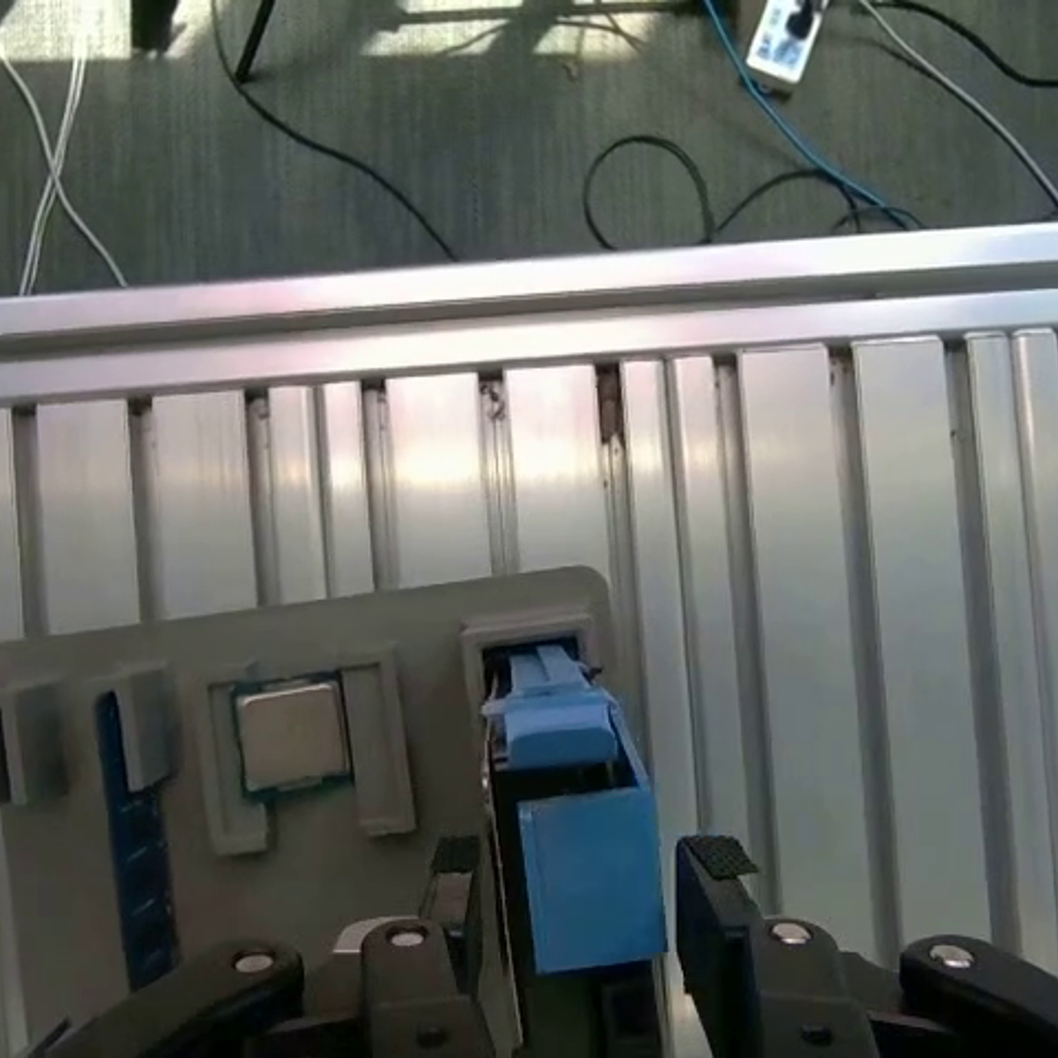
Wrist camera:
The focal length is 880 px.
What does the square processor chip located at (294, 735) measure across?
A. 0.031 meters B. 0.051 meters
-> A
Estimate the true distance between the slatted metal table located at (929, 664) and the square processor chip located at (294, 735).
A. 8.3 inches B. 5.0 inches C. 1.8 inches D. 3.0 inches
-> A
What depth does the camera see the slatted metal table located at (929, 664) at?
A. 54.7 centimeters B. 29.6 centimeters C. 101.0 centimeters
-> B
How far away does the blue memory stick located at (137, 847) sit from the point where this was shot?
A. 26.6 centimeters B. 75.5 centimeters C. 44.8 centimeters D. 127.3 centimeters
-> A
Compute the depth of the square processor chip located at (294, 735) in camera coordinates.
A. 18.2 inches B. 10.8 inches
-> B
